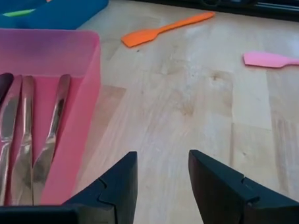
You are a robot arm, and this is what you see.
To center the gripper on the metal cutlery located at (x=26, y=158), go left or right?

left

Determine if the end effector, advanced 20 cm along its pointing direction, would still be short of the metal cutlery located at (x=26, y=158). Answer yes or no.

no

